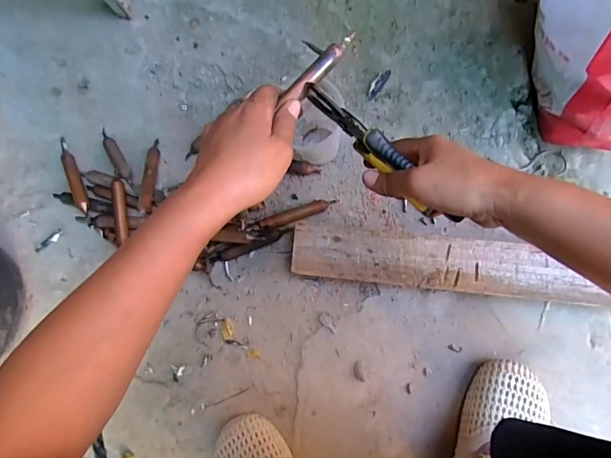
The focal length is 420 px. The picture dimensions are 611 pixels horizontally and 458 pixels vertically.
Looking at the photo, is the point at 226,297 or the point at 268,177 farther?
the point at 226,297

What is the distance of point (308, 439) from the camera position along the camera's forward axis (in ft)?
1.858

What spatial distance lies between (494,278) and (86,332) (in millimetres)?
467

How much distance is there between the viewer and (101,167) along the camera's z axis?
625 mm

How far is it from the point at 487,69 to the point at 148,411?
696 mm

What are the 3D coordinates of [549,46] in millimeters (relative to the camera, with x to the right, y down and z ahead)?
(302, -226, 525)

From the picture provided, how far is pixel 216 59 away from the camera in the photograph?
639mm

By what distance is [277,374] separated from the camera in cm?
58.5

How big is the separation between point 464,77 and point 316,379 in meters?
0.483

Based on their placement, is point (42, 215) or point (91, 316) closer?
point (91, 316)

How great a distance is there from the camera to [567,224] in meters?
0.281

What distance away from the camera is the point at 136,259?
0.891 feet

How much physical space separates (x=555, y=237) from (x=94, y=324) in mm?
314

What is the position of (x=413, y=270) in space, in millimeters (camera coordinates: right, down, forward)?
(141, 55, 541)

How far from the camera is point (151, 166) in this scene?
2.006ft

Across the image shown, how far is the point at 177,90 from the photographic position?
640mm

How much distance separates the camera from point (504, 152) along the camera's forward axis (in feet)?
1.969

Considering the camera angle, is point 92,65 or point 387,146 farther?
point 92,65

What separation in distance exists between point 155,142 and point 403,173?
1.416 feet

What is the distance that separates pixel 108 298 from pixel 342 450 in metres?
0.434

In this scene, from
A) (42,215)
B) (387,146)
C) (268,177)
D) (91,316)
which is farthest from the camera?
(42,215)

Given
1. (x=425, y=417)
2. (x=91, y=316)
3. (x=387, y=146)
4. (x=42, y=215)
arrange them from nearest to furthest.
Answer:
(x=91, y=316) → (x=387, y=146) → (x=425, y=417) → (x=42, y=215)

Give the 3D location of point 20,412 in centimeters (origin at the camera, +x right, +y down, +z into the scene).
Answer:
(-16.4, 10.6, 23.7)
